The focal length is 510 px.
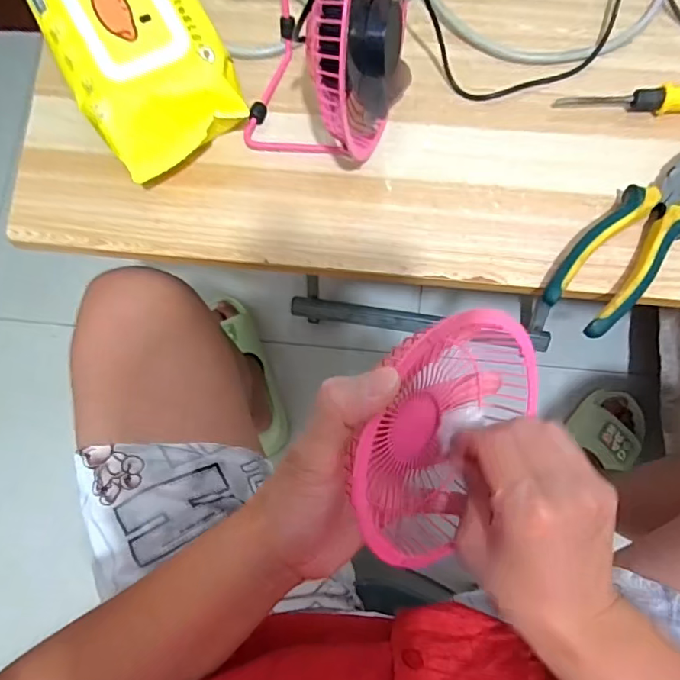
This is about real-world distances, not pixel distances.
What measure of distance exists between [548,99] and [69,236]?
0.375 meters

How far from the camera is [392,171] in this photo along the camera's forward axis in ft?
1.333

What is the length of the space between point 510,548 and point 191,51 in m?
0.369

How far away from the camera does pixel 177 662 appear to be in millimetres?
222

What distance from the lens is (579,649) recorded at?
0.218 m

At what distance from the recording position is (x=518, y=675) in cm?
25.8

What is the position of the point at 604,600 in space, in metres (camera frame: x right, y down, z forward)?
(0.127, 0.126, 0.226)

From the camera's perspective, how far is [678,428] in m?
0.656

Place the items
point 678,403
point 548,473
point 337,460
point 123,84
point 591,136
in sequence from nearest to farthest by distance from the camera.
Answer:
point 337,460, point 548,473, point 123,84, point 591,136, point 678,403

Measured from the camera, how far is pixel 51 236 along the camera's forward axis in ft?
1.325

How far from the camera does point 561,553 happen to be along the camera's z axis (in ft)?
0.701

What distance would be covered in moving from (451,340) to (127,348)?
0.746 ft

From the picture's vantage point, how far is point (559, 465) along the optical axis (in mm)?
233

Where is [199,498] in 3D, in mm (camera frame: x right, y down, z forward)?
(-100, 115, 351)

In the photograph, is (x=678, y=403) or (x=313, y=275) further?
(x=313, y=275)

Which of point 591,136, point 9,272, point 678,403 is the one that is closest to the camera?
point 591,136

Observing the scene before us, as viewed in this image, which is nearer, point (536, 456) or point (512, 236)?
point (536, 456)

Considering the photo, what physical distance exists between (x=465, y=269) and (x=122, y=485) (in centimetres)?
28.8

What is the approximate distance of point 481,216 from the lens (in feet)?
1.286

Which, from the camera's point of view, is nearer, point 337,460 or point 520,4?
point 337,460

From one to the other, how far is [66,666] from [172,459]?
14.8 centimetres

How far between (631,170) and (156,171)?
0.346m

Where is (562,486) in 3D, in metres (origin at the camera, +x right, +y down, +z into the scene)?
(0.101, 0.068, 0.221)
